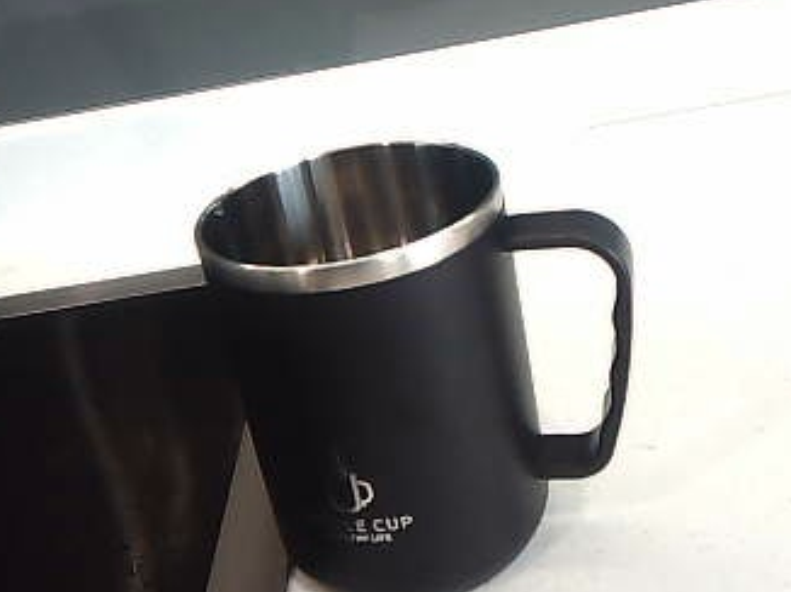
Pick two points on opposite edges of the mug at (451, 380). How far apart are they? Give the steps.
Real size ≈ 12.7 cm
Opposite edges: (383, 145), (505, 564)
Size in pixels = √((505 − 383)² + (564 − 145)²) = 436 px
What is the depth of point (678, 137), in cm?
59.3
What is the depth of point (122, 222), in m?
0.622
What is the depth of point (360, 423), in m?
0.286
